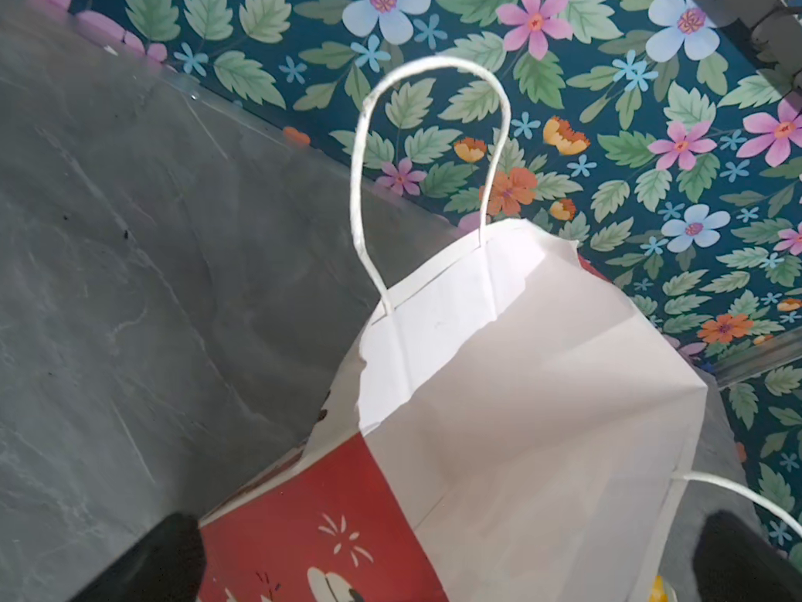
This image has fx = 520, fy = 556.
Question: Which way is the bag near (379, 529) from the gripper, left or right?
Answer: Left.

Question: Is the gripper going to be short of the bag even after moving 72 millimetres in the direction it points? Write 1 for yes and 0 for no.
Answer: 0

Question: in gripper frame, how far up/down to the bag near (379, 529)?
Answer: 64 millimetres down.

